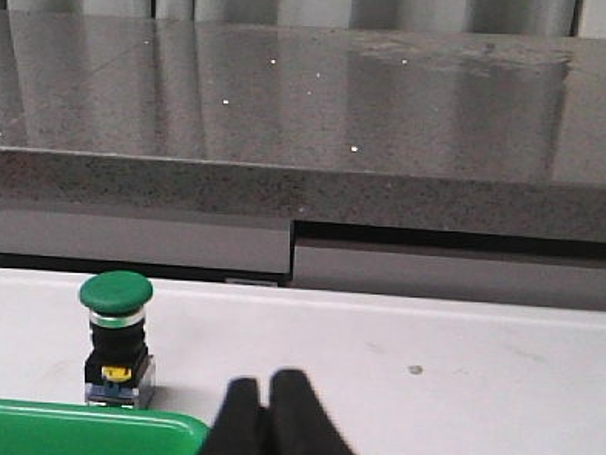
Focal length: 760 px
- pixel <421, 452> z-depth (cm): 41
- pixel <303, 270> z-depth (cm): 57
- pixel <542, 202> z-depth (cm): 51
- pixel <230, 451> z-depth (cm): 9
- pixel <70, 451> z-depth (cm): 37
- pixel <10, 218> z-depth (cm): 56
